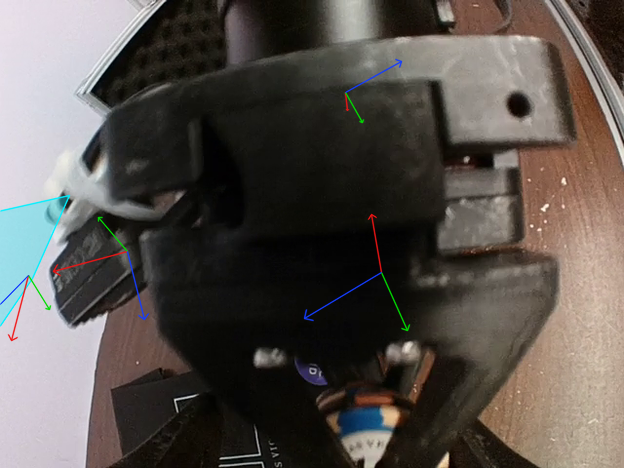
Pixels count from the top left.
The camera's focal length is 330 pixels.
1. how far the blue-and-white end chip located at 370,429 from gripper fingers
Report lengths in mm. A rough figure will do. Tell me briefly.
Around 20 mm, I'd say.
